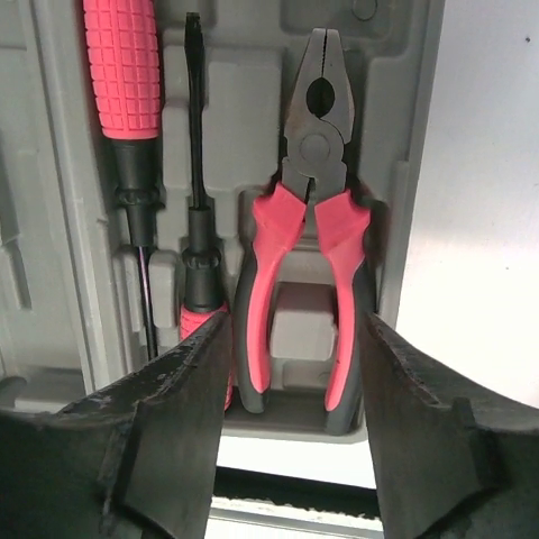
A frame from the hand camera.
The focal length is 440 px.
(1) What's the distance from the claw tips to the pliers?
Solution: 7.3 centimetres.
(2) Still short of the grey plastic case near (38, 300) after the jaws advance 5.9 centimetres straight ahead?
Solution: No.
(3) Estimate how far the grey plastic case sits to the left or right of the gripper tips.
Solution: Left by 11.7 centimetres.
